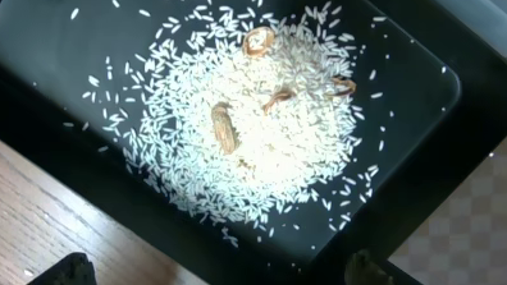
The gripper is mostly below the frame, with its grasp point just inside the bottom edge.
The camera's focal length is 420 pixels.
> If we only count the gripper's forward direction, how far is the black tray seen at <4, 58> from the fingertips? [mm] Reply in plain English.
Approximately 170 mm.
> Where does the black tray seen at <4, 58> sit laterally compared with the fingertips? [mm] Reply in plain English.
127 mm to the left, more or less.
